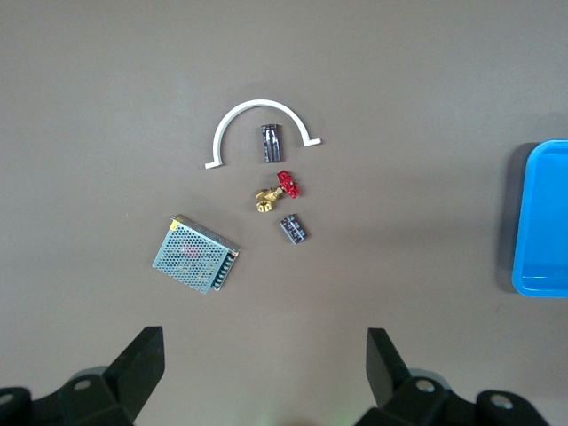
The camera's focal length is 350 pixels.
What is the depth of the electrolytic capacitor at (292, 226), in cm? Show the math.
Physical size ≈ 5.3 cm
Edges: (285, 216), (302, 242)
Size in the image = √((302 - 285)² + (242 - 216)²) = 31 px
Distance from the camera = focal length · physical size / size in the image = 350 · 5.3 / 31 = 59.8 cm
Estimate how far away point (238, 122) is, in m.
0.592
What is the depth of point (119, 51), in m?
0.581
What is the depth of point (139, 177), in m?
0.623
